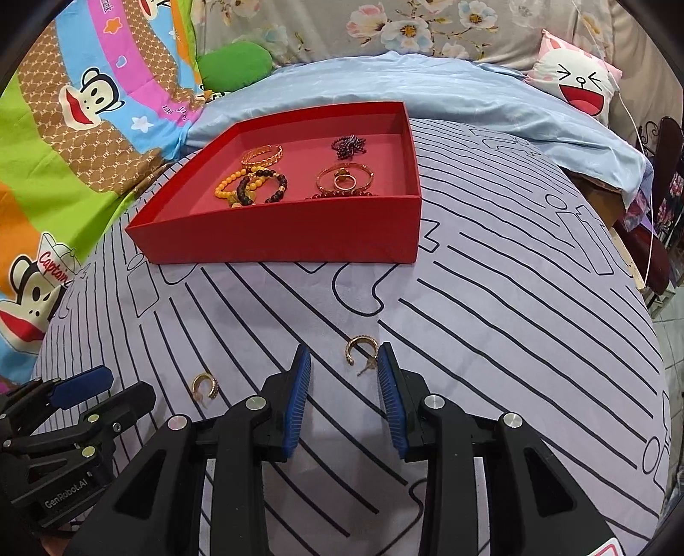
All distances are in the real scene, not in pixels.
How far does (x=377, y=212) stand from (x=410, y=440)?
0.359 feet

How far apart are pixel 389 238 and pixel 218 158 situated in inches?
10.94

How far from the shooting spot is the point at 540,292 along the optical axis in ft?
0.448

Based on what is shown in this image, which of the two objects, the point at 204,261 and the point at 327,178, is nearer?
the point at 204,261

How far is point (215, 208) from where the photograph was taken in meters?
0.249

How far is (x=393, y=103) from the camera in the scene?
0.270m

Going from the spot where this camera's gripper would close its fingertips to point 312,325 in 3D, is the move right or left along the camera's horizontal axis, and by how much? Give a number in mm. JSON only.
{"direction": "left", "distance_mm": 19}

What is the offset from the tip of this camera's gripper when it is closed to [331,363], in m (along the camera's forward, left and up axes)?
(0.006, 0.008, -0.003)

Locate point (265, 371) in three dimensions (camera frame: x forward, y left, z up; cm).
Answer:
(13.7, 4.3, -4.6)

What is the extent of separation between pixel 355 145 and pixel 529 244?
0.709ft

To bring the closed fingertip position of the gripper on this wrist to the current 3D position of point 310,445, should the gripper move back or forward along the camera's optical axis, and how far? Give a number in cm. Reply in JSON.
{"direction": "back", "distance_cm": 2.0}

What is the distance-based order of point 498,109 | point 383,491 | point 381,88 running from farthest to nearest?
1. point 381,88
2. point 498,109
3. point 383,491

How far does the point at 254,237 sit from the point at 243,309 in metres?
0.047

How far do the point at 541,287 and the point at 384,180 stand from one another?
16.5 cm

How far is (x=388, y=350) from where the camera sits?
0.112 meters

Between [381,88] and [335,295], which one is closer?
[335,295]

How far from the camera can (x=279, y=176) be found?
25.1 cm

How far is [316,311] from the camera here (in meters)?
0.156

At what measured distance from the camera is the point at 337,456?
4.12 inches

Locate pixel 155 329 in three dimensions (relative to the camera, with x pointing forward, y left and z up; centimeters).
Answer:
(16.5, 14.5, -3.2)

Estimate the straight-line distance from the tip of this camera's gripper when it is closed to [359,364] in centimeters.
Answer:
0.8

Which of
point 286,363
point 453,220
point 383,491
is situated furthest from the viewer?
point 453,220

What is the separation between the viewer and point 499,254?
0.160 metres

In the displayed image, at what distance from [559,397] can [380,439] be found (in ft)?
0.325

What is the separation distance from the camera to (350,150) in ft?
0.891

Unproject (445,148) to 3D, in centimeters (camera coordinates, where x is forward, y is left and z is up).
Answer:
(26.9, -12.2, 16.7)

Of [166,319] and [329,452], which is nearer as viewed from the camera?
[329,452]
